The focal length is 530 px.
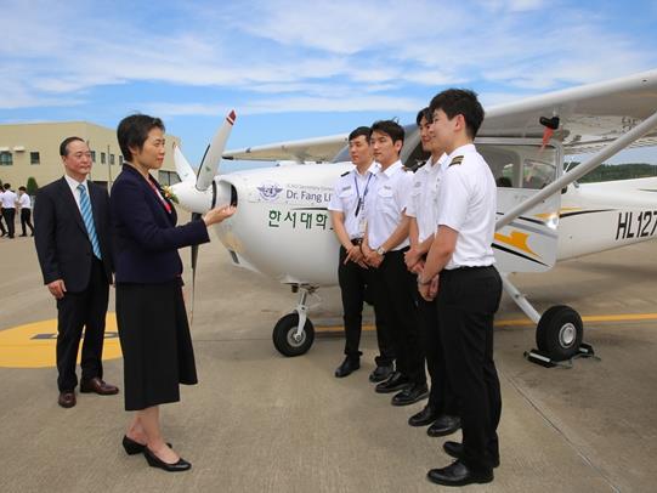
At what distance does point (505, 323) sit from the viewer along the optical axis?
575cm

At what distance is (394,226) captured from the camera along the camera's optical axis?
141 inches

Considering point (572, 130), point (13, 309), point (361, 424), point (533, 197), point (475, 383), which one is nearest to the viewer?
point (475, 383)

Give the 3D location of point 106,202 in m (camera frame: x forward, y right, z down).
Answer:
(3.82, -1.61, -0.32)

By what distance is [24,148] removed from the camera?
63.0 m

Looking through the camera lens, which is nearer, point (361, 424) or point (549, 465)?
point (549, 465)

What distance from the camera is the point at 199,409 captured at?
11.4ft

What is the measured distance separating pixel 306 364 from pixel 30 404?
79.5 inches

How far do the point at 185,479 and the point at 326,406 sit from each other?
113 centimetres

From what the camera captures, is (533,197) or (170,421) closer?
(170,421)

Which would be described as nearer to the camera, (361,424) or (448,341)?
(448,341)

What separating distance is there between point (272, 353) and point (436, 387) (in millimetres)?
1882

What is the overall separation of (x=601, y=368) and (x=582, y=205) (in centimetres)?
205

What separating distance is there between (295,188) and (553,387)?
94.5 inches

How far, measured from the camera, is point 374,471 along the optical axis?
268 cm

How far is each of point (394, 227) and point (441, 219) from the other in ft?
4.00

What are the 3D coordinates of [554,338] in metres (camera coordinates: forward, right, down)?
(4.33, 1.85, 0.75)

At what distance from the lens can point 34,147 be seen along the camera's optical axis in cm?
6304

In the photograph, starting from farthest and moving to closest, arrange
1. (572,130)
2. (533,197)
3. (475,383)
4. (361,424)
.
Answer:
1. (572,130)
2. (533,197)
3. (361,424)
4. (475,383)

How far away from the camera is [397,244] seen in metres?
3.48

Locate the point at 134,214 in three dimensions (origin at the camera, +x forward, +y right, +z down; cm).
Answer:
(241, -89, -15)

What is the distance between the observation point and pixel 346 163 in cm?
447

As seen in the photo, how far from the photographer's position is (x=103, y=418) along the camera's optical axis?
3381mm
